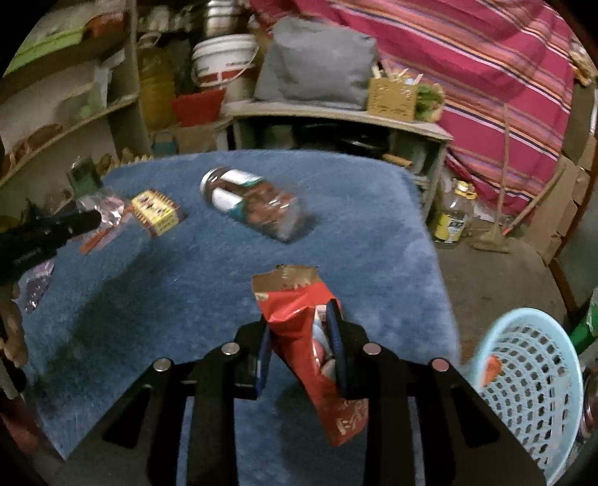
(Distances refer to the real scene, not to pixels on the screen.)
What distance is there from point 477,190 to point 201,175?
1330 millimetres

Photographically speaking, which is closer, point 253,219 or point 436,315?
point 436,315

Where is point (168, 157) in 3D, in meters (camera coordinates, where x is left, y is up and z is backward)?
(0.312, 0.208, -0.455)

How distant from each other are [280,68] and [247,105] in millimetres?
211

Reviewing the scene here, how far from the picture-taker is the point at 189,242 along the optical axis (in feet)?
0.862

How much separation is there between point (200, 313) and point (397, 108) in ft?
2.490

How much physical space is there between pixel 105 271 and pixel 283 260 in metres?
0.242

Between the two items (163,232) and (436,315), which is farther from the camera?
(163,232)

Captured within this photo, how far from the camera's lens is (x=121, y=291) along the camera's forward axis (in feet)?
0.664

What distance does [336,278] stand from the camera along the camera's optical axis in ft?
0.713

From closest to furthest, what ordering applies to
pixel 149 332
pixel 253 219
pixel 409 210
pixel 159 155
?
pixel 149 332, pixel 253 219, pixel 409 210, pixel 159 155

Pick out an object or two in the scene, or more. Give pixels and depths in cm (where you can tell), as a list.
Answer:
- red wrapper (310, 343): 8.9 cm
- blue basket (530, 385)

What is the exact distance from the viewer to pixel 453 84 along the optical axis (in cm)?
70.1

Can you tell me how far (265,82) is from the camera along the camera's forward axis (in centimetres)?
79.3

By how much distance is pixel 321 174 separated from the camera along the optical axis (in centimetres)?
37.2

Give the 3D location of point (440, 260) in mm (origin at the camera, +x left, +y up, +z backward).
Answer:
(-662, -69, -937)

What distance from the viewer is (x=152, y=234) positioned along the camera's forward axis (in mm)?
266

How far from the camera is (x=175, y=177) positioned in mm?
385
